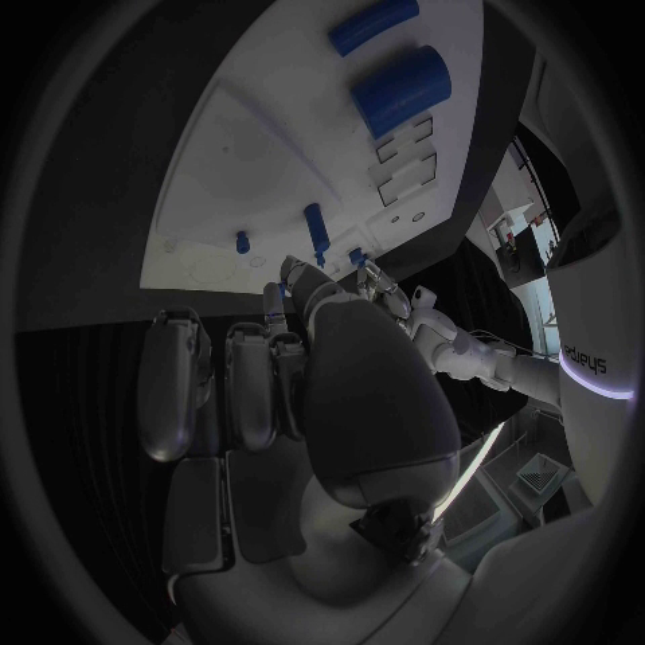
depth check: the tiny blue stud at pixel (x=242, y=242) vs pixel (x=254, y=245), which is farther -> Pixel (x=254, y=245)
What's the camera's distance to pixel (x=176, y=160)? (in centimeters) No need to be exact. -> 8 centimeters
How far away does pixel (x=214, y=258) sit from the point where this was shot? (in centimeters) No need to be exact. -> 19 centimeters
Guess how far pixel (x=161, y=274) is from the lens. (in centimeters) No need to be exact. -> 17 centimeters
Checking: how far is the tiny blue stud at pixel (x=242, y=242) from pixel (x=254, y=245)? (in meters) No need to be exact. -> 0.03 meters
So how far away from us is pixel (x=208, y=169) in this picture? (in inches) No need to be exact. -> 3 inches
